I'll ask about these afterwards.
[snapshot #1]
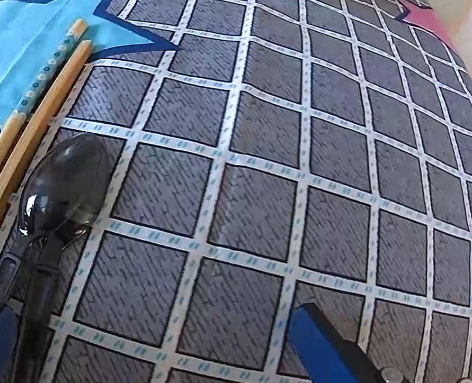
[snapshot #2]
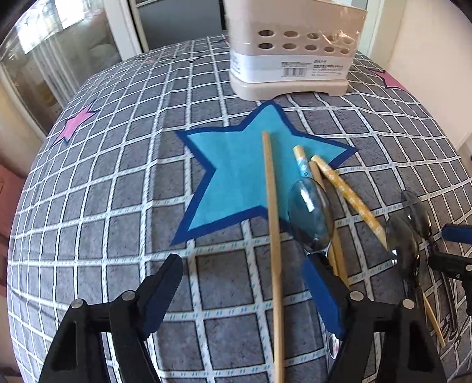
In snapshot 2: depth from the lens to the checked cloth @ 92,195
Maybe 15.7 cm.
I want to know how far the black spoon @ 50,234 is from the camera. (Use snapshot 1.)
I'd estimate 11.0 cm.
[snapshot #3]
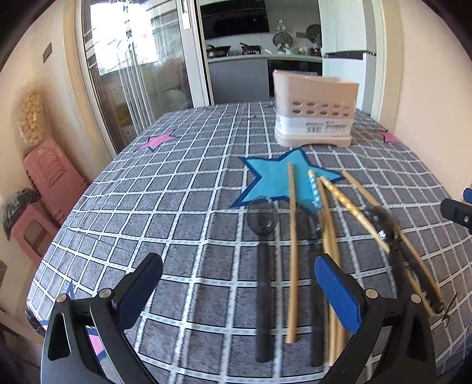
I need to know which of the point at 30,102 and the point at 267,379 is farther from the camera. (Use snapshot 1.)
The point at 30,102 is the farther one.
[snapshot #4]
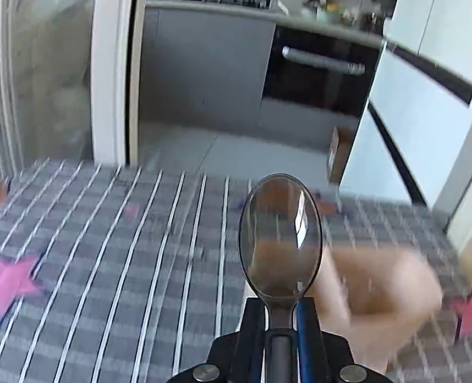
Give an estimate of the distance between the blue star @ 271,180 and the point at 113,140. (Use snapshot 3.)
Approximately 105.3 cm.
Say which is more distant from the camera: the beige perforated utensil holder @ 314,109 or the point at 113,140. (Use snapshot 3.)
The point at 113,140 is the farther one.
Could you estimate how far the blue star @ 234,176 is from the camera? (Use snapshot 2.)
The depth is 15.3 cm.
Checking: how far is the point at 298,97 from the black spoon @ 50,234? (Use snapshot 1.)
13.9 cm
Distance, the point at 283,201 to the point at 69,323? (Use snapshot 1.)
My estimate is 9.8 cm.
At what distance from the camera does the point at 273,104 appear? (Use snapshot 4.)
194.3 cm.
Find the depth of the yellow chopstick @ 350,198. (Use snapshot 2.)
Roughly 13.1 cm.
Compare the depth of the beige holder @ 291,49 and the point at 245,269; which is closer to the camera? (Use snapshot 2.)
The closer one is the point at 245,269.
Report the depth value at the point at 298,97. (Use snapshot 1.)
It's 16.9 cm away.
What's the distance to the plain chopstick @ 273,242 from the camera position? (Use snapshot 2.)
The camera is 12.1 cm from the plain chopstick @ 273,242.
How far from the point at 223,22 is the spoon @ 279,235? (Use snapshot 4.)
Straight line: 187.7 cm.
